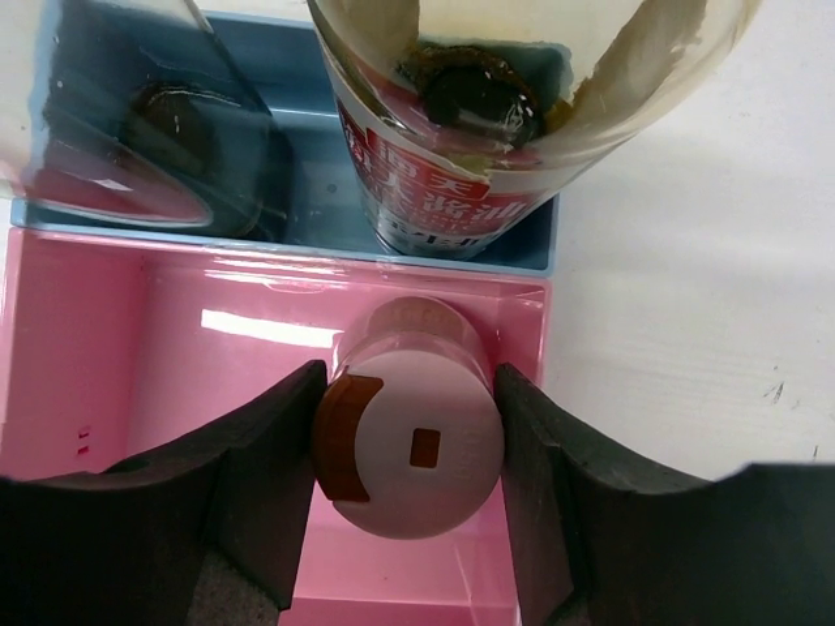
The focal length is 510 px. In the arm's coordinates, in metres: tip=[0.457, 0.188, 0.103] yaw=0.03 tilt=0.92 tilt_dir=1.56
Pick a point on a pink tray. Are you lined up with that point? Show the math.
Pink tray: pixel (135, 342)
Going straight down, the gripper lands at: (409, 374)
Offset right in the picture ≈ -0.117 m
Offset up in the picture ≈ 0.008 m
Picture right, in the arm's axes = (cos(yaw), sin(yaw)) = (cos(0.03), sin(0.03)) = (1.000, 0.030)
Picture up, in the arm's axes = (-sin(yaw), cos(yaw)) = (-0.030, 1.000)
Move = offset right · picture right + offset up · picture up = -0.117 · (1.000, 0.030) + 0.008 · (-0.030, 1.000) = (-0.117, 0.004) m
New position = tip + move = (0.457, 0.188) + (-0.117, 0.004) = (0.340, 0.192) m
Distance to move = √((-0.117)² + 0.004²) = 0.117 m
Lined up (within 0.02 m)? 0.117 ≥ 0.02, so no
